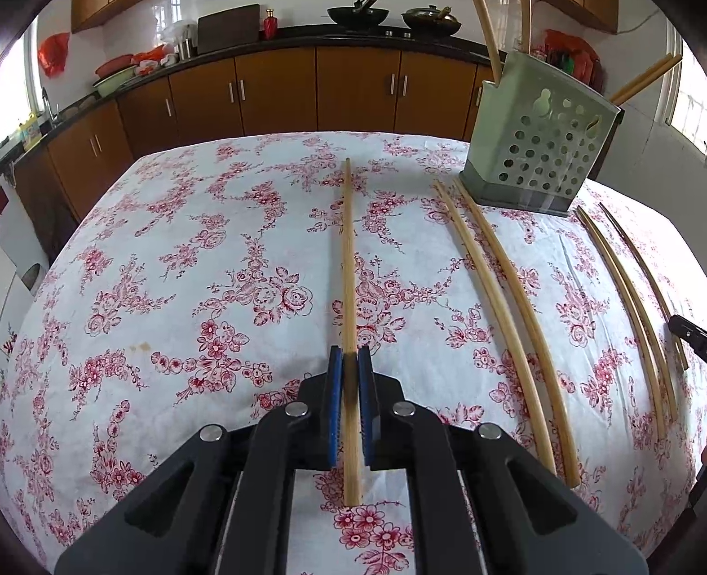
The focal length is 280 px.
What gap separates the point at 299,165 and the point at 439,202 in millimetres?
131

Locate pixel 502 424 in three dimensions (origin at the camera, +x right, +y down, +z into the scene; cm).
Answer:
(7.1, 6.5, 10.6)

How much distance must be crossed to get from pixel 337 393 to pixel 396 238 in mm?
117

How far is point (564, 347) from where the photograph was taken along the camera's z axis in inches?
5.16

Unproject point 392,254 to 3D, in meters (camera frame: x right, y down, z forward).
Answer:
(0.024, -0.020, 0.171)

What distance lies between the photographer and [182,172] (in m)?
0.240

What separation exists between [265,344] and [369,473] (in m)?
0.077

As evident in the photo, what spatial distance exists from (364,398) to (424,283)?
89 mm

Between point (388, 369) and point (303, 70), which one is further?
point (303, 70)

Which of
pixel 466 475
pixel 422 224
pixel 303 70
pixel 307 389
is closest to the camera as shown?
pixel 466 475

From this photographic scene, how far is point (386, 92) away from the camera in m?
1.024

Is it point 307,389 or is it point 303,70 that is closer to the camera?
point 307,389

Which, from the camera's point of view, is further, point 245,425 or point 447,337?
point 447,337

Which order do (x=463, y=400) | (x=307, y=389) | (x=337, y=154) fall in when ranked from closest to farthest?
1. (x=307, y=389)
2. (x=463, y=400)
3. (x=337, y=154)

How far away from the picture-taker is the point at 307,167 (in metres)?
0.237

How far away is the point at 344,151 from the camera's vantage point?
0.848 ft

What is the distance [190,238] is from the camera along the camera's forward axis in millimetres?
175

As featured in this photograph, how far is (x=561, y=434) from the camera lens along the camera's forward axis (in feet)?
0.323

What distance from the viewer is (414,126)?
116.2cm

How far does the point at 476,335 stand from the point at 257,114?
1.362m

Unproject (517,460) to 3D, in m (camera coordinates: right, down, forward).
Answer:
(0.044, 0.046, 0.053)

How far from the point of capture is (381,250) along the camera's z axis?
173mm

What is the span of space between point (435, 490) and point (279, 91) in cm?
137.4
